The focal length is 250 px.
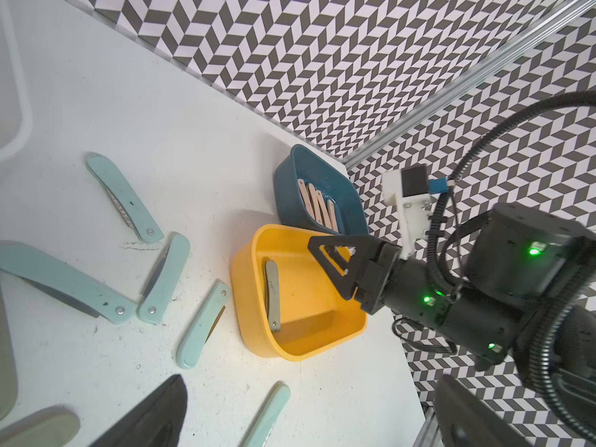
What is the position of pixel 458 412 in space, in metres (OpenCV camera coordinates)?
(0.048, 0.053, 0.072)

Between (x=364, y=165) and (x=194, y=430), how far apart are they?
0.812 meters

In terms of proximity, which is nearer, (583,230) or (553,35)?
(583,230)

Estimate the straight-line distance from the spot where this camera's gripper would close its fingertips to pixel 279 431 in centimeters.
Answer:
28.4

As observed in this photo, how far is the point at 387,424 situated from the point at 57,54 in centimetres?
72.9

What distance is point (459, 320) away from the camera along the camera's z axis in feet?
0.698

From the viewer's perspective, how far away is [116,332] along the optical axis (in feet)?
0.725

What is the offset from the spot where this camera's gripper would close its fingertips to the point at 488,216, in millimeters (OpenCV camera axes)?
(153, -62, 110)

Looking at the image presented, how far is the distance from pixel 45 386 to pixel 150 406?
0.186 meters

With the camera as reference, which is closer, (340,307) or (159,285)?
(159,285)

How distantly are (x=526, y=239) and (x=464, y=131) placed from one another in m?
0.639

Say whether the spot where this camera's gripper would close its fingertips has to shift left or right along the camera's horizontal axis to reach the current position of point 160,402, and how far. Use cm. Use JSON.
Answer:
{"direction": "left", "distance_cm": 4.4}

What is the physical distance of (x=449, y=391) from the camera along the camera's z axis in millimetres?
78

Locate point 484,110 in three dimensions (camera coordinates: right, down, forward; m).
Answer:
(0.482, -0.274, 0.665)

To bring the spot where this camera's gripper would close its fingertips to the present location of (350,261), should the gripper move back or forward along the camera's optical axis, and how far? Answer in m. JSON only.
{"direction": "forward", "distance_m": 0.171}

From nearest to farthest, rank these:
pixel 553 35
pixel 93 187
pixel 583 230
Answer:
1. pixel 583 230
2. pixel 93 187
3. pixel 553 35

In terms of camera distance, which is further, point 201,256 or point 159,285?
point 201,256

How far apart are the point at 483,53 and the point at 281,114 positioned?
0.504 metres

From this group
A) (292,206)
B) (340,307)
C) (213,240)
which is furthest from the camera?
(340,307)

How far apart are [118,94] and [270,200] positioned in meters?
0.252

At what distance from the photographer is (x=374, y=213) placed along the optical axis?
2.762 ft

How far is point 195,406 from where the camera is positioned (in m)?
0.244

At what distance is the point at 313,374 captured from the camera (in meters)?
0.385

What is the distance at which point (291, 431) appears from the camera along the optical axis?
1.032ft

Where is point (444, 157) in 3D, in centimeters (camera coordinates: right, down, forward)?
(41.5, -17.3, 71.8)

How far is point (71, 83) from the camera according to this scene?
282 mm

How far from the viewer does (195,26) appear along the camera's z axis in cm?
40.2
